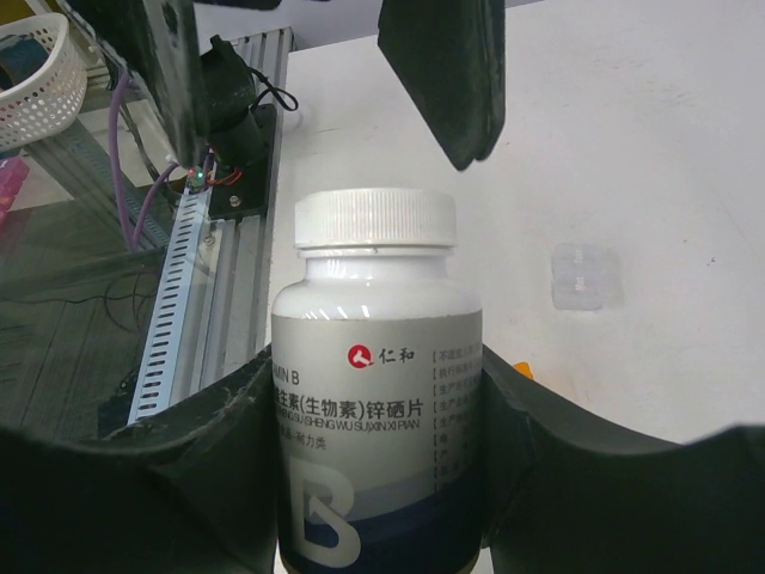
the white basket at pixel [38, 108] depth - 66 cm
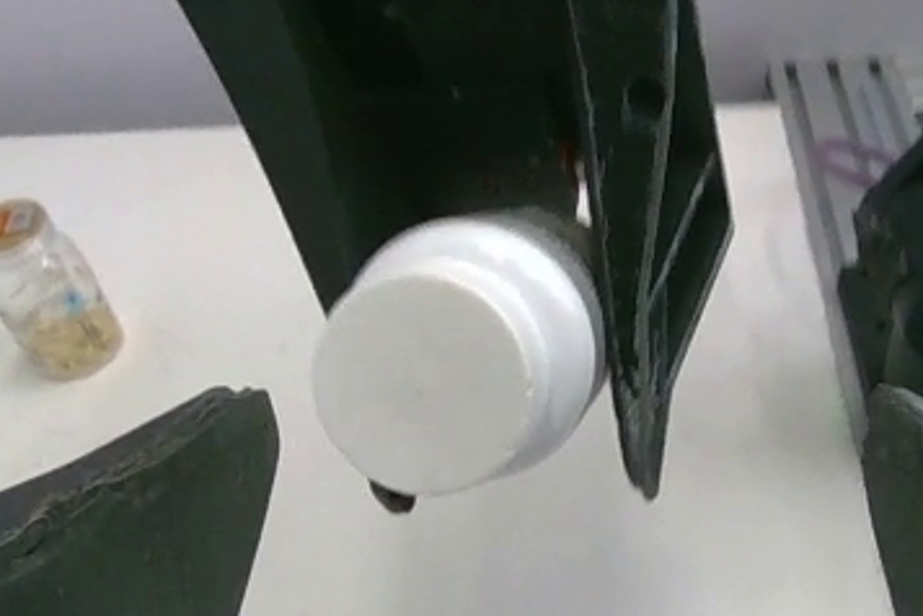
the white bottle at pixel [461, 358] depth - 17 cm
